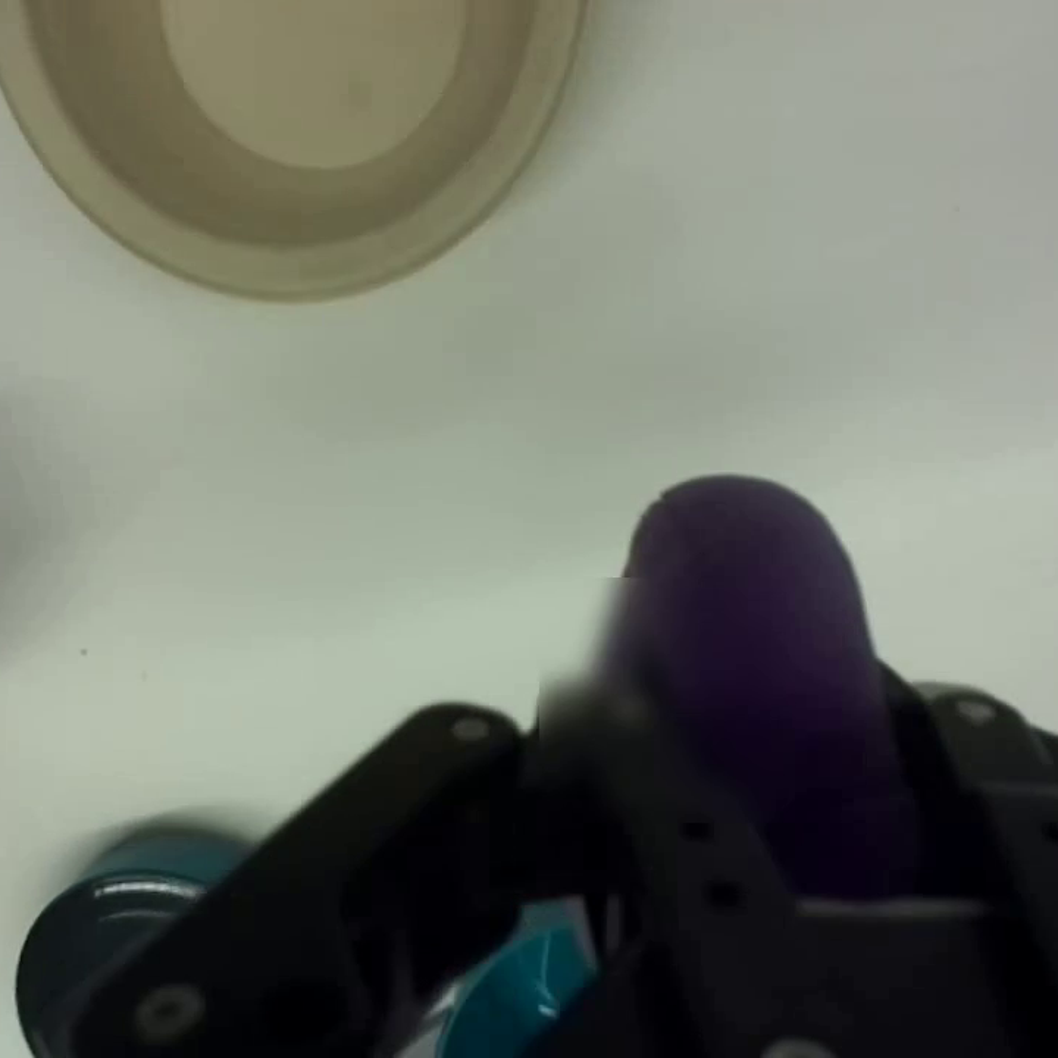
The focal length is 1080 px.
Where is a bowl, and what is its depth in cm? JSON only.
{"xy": [287, 141], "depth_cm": 30.6}
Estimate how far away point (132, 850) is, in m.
0.365
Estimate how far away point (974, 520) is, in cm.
32.0
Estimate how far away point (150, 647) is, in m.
0.360
